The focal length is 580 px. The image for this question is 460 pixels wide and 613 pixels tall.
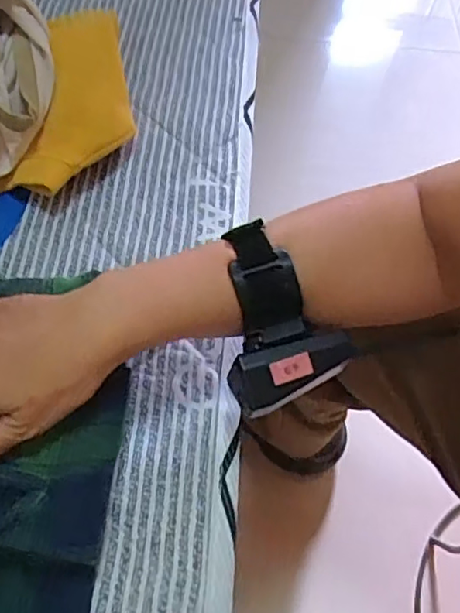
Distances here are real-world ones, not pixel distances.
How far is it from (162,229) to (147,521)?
201mm

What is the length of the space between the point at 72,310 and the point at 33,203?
0.161 meters

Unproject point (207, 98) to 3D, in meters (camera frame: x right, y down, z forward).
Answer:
(-0.020, -0.187, 0.504)

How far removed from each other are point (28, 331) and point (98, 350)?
0.138ft

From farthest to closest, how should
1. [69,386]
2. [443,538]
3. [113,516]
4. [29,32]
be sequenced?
1. [443,538]
2. [29,32]
3. [113,516]
4. [69,386]

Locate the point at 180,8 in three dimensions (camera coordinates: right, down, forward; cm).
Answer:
(-5.1, -30.8, 56.7)

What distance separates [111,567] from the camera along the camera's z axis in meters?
0.347

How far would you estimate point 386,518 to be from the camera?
80.2 centimetres

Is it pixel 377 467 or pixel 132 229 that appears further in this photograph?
pixel 377 467

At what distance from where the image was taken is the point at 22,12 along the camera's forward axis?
401 mm

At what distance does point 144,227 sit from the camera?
0.441m

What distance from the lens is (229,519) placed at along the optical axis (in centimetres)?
36.6

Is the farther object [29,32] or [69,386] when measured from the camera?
[29,32]

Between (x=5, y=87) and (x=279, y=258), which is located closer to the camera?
(x=279, y=258)

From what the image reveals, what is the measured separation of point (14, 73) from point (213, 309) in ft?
0.815

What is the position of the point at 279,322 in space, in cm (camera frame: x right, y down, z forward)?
(2.7, 0.8, 33.8)

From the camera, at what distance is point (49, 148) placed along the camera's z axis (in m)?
0.418

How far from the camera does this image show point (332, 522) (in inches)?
31.69

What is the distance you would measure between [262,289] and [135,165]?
0.654 ft

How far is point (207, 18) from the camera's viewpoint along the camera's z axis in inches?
21.23

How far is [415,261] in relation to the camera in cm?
34.4

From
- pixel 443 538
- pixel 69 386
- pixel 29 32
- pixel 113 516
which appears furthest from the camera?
pixel 443 538

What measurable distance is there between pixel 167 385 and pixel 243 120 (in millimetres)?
247
